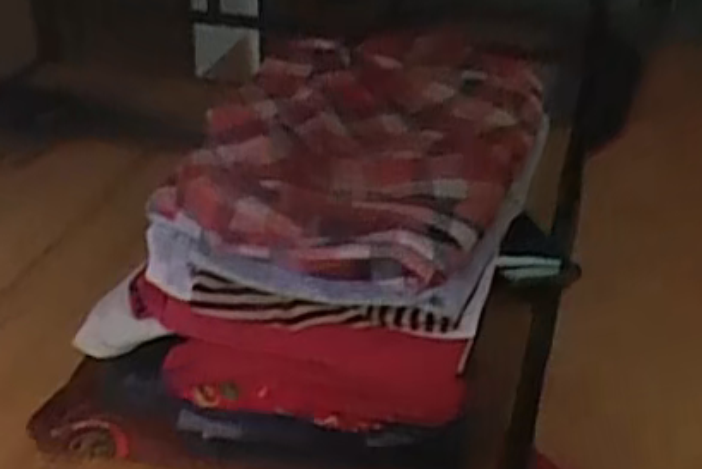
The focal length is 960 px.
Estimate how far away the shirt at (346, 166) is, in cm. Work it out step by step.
Edge pixels: (152, 197), (521, 194)
True span ≈ 26.5 cm
Span in pixels = sqrt((521 - 152)^2 + (197 - 194)^2) = 369 px
Depth = focal length * true span / span in pixels = 960 * 26.5 / 369 = 68.9 cm
